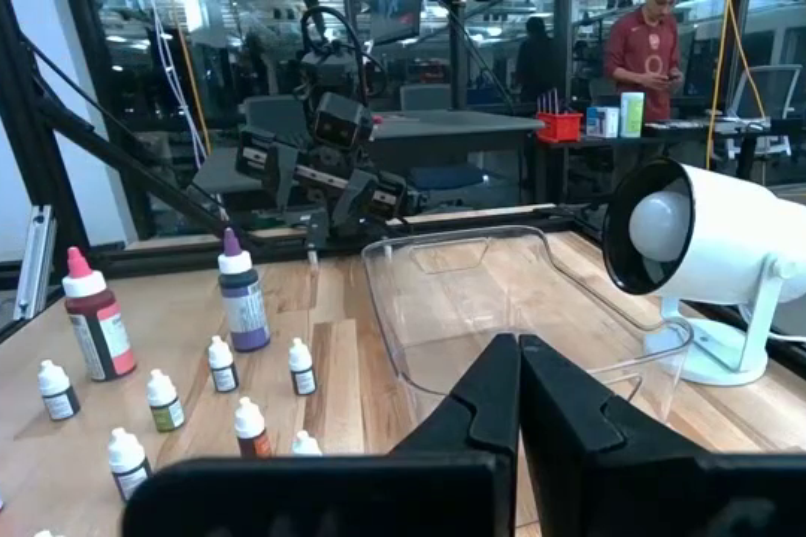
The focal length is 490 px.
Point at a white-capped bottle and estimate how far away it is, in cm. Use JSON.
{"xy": [220, 352], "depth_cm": 40.0}
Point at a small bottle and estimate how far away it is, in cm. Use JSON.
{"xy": [60, 402], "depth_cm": 37.5}
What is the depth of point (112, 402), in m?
0.399
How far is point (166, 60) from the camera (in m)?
2.588
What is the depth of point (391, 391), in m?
0.407
